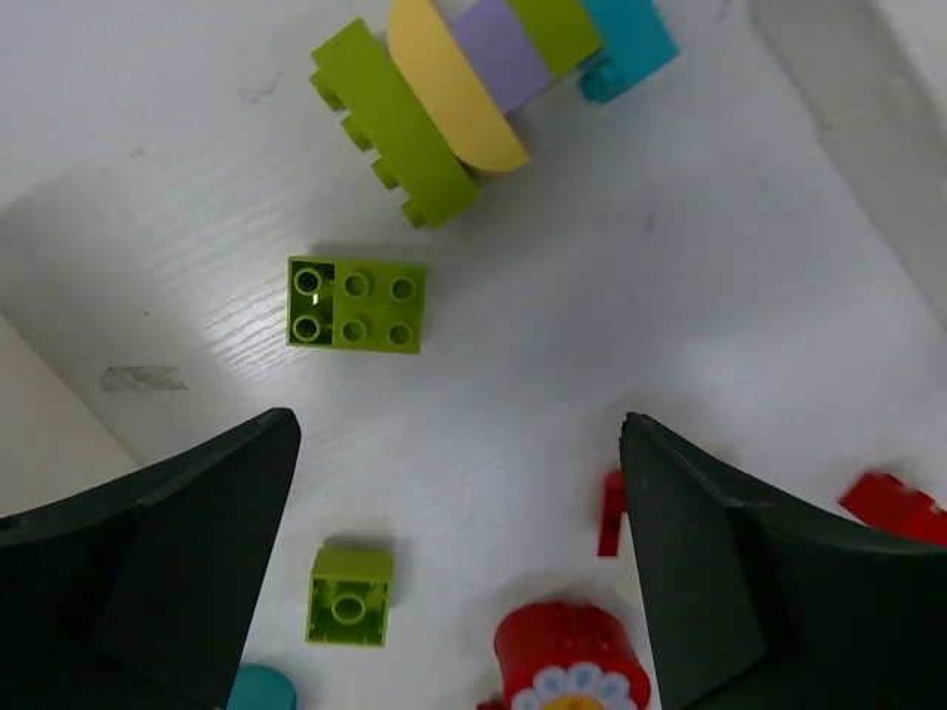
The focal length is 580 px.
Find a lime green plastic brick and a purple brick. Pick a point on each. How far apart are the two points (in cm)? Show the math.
Lime green plastic brick: at (357, 77), depth ≈ 17.4 cm
Purple brick: at (489, 30), depth ≈ 17.4 cm
Difference in the image plane ≈ 4.2 cm
Depth difference = 17.4 − 17.4 = 0.0 cm
Distance = √(difference in the image plane² + depth difference²) = √(4.2² + 0.0²) = 4.2 cm
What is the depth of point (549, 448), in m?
0.243
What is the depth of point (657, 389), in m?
0.241
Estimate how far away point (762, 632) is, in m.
0.071
